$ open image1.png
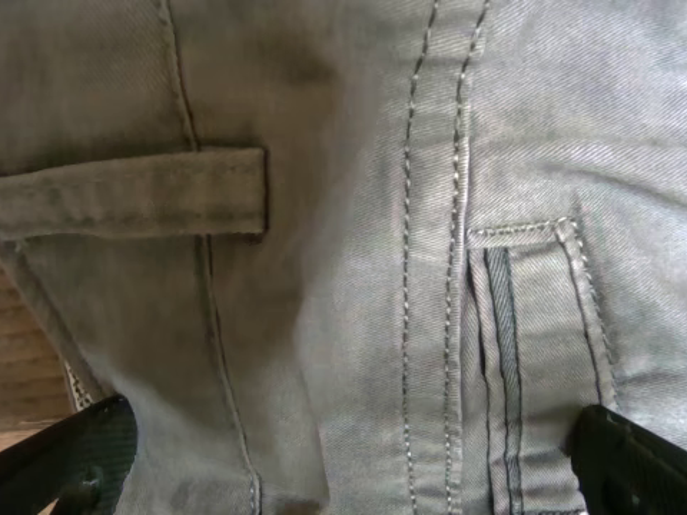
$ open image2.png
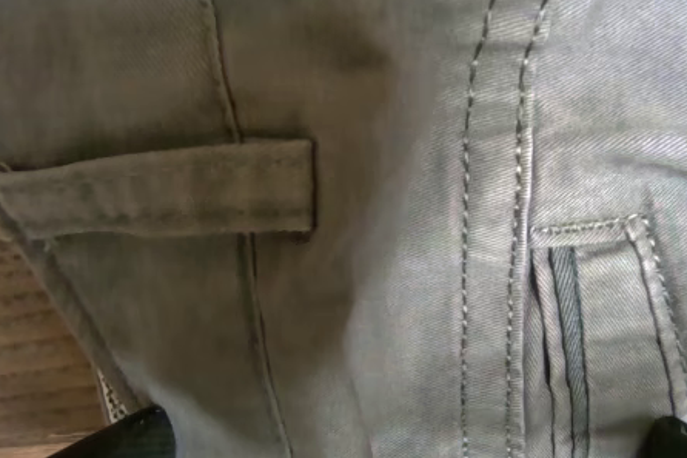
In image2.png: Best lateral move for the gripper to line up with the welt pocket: left.
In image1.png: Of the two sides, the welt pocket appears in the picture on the left.
